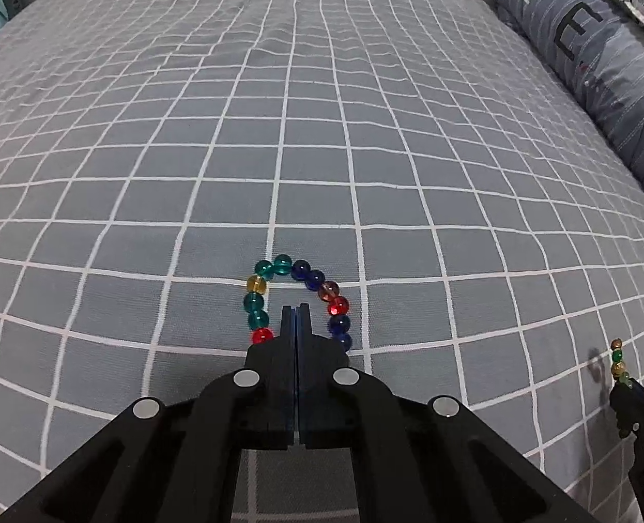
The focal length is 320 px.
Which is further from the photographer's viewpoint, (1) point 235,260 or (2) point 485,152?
(2) point 485,152

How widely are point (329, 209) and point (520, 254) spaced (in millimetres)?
141

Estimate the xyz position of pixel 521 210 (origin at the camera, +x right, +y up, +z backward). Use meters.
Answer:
(0.166, 0.039, -0.224)

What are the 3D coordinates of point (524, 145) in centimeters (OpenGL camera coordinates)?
(23.8, 12.7, -29.5)

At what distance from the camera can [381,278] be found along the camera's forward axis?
16.9cm

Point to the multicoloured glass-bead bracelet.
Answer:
(298,297)

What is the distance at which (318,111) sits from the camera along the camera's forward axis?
9.88 inches

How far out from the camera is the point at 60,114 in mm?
214

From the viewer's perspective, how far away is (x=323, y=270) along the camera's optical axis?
0.546 feet

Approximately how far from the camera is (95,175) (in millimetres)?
176

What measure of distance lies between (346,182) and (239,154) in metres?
0.077

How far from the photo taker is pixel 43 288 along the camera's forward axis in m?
0.126

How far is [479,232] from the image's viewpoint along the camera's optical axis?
0.199 m

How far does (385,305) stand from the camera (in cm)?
16.0

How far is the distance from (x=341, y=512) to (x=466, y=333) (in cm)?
10.9

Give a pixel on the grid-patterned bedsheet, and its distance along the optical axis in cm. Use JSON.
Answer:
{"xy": [295, 134], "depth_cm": 22.8}

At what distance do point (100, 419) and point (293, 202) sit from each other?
0.159 meters

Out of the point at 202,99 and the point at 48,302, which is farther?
the point at 202,99

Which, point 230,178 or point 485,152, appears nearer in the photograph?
point 230,178
